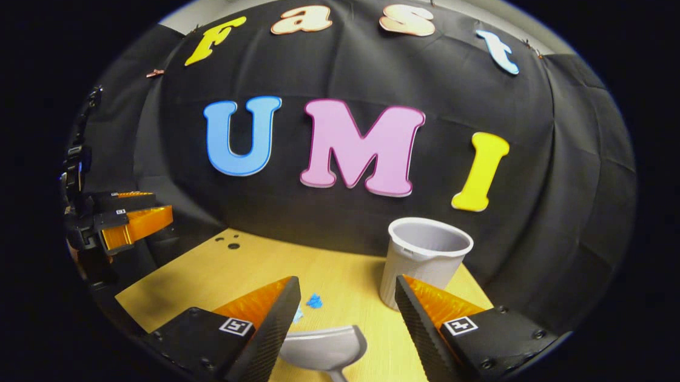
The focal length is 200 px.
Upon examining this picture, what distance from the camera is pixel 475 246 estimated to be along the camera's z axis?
54.2 centimetres

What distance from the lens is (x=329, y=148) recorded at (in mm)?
485

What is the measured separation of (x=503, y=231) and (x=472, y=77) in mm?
597

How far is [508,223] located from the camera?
491 millimetres

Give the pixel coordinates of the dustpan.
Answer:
(324, 349)

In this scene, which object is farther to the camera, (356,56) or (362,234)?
(362,234)

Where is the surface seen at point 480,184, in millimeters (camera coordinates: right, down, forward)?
(414, -26, 465)

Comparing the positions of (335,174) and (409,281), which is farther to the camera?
(335,174)

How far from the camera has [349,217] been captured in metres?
0.575

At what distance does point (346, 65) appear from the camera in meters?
0.391

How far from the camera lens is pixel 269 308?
88mm

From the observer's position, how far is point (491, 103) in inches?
14.61

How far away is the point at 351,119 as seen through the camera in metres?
0.446

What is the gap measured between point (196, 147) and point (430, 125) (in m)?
0.744

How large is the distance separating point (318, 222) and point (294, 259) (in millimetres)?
199

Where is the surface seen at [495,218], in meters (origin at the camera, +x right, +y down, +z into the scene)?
(0.525, 0.103, 0.495)

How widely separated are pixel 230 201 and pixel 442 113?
0.742 metres
